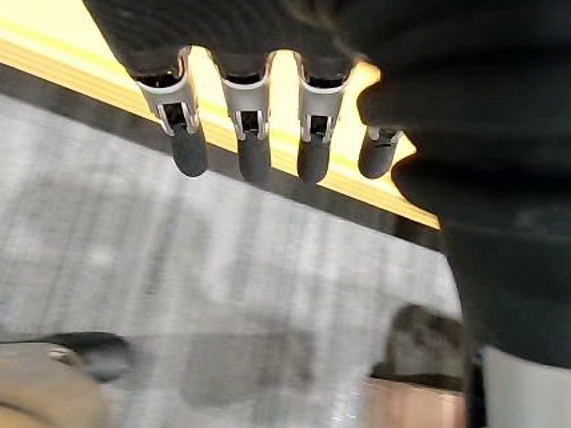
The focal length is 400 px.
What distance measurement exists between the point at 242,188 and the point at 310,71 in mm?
501

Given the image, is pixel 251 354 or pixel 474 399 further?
pixel 251 354

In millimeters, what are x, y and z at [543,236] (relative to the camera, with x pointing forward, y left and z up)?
(49, -32, -3)

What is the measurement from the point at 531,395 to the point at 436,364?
71.0 centimetres

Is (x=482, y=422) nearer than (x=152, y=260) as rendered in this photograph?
Yes

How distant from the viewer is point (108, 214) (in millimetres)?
548

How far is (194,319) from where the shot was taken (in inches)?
21.93

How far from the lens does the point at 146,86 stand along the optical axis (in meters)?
0.127

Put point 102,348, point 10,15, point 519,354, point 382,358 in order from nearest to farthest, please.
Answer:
point 519,354
point 10,15
point 102,348
point 382,358

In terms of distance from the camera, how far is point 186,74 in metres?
0.126

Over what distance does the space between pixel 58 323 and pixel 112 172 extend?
20.6 centimetres

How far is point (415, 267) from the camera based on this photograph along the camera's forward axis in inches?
28.22

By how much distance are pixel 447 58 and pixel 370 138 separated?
0.098 metres

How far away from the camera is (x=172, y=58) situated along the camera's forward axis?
4.11 inches

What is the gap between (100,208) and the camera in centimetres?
54.6

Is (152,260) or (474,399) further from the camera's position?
(152,260)

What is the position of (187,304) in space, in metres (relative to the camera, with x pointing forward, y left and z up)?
(0.559, 0.136, -0.127)

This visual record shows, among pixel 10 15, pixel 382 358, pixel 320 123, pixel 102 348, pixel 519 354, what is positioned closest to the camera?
pixel 519 354

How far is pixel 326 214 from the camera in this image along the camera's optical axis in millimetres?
674

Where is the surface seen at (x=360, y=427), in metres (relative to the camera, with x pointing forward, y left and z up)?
(0.606, -0.117, -0.332)

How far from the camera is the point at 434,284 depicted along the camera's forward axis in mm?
724

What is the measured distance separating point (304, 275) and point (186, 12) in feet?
1.873

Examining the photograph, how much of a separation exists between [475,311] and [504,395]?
0.014 m
